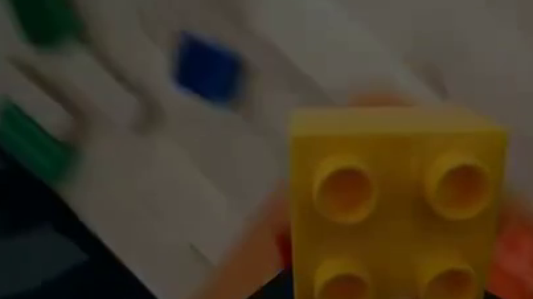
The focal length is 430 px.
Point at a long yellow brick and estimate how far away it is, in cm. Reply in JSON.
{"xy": [396, 271], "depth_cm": 7.2}
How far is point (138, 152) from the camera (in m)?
0.311
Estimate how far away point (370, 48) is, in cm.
24.9
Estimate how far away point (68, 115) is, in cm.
30.8
